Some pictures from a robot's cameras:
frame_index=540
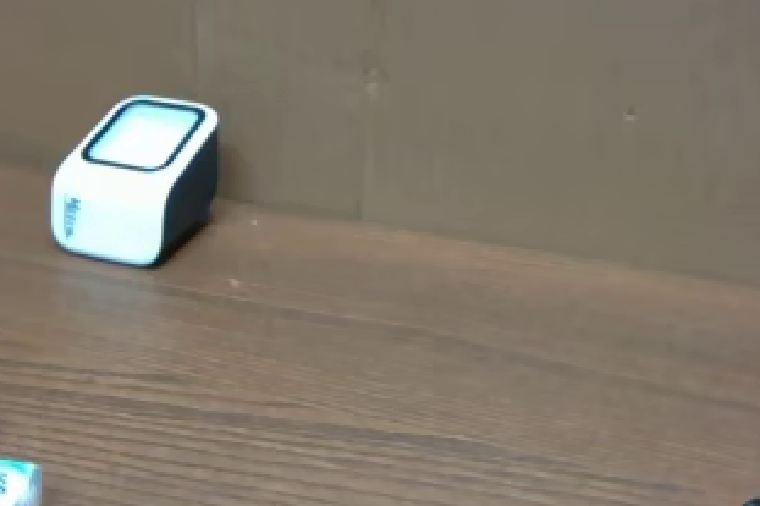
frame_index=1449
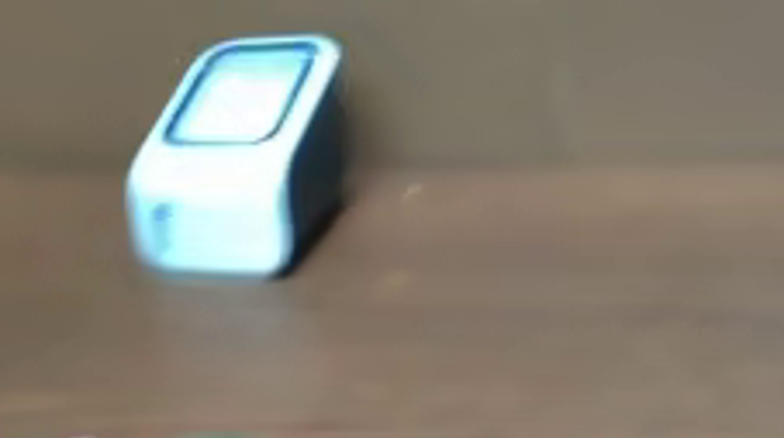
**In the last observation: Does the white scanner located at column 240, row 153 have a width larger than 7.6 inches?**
nope

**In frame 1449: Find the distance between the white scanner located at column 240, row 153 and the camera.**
22.0 inches

